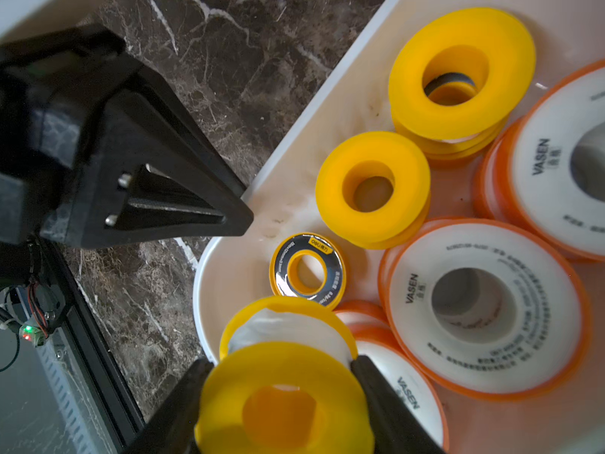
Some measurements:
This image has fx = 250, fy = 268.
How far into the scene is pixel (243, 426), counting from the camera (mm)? Approximately 77 millimetres.
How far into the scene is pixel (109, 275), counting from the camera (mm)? Approximately 282 millimetres.
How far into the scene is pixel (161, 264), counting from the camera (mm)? Approximately 254 millimetres.
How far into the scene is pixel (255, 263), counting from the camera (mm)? Approximately 193 millimetres.
